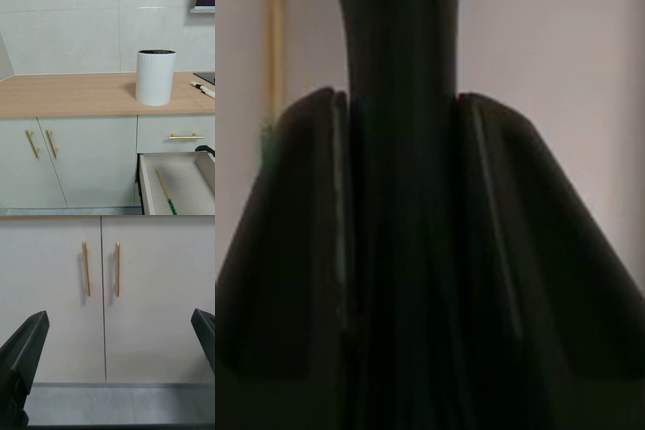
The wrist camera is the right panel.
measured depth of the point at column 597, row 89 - 498 mm
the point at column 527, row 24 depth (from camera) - 489 mm
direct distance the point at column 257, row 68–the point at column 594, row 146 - 210 mm
